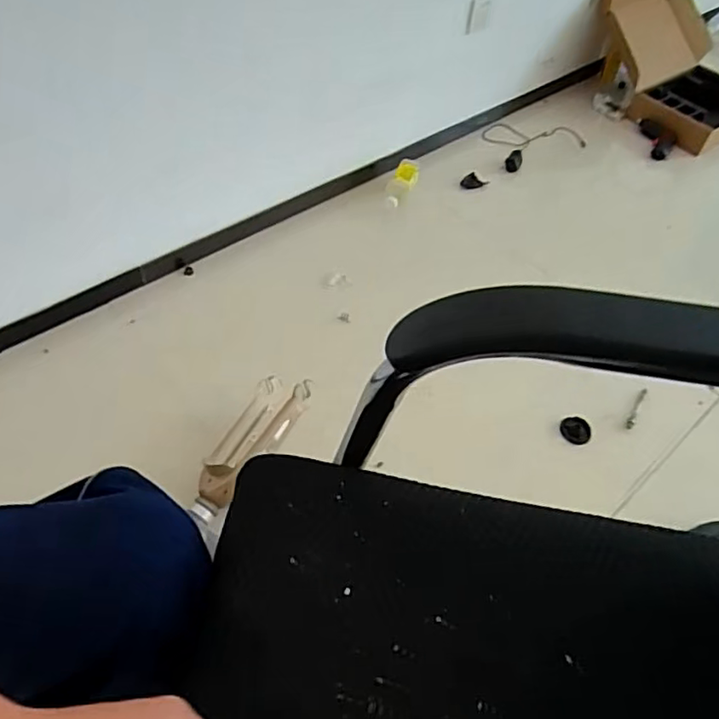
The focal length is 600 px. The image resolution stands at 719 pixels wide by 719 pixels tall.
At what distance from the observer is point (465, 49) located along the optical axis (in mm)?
1474

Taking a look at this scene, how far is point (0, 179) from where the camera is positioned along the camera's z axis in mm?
819

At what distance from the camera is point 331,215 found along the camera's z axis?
1.41 meters

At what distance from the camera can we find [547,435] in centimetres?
112.3

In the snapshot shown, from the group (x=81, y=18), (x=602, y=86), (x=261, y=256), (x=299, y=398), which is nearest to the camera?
(x=81, y=18)

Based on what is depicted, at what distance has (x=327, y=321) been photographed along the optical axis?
4.080 ft

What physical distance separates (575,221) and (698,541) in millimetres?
1158

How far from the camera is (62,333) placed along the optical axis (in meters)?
1.15

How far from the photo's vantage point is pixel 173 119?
897mm

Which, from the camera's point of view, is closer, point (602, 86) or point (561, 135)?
point (561, 135)

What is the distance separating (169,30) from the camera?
0.67 meters

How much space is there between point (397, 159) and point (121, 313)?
79.0 cm

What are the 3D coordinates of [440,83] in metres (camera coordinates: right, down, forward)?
(0.207, -0.703, 1.510)

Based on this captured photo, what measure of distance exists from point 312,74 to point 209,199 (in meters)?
0.31

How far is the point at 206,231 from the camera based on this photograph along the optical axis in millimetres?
1252

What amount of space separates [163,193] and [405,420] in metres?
0.61

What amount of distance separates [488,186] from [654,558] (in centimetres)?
122.2

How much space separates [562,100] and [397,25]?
871 millimetres

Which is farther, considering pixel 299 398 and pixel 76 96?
pixel 299 398

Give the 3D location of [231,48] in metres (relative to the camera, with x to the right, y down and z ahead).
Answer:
(-0.174, -0.421, 0.802)

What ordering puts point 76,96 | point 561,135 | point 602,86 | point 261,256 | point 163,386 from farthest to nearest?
point 602,86, point 561,135, point 261,256, point 163,386, point 76,96

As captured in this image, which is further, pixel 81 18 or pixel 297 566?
pixel 81 18

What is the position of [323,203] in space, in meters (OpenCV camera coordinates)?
(-0.087, -0.374, 1.431)
